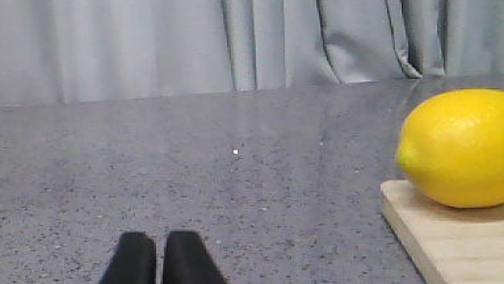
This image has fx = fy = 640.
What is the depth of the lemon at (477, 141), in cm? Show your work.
True size ≈ 6.5 cm
Endpoints: (477, 88), (477, 208)
Apparent size = 208 - 88 = 120 px
Distance = focal length × true size / apparent size = 640 × 6.5 / 120 = 34.7 cm
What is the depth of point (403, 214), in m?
0.36
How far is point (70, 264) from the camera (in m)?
0.38
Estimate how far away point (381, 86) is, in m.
0.70
